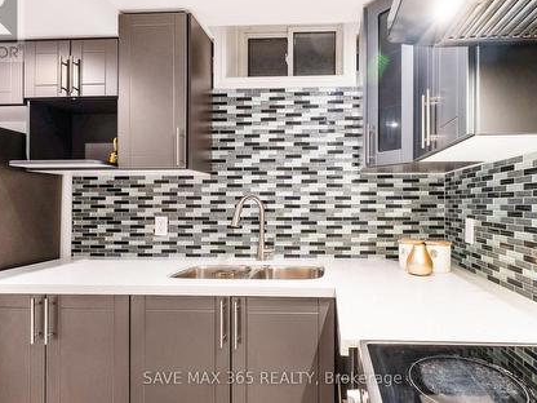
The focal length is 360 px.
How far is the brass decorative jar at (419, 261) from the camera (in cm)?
168.4
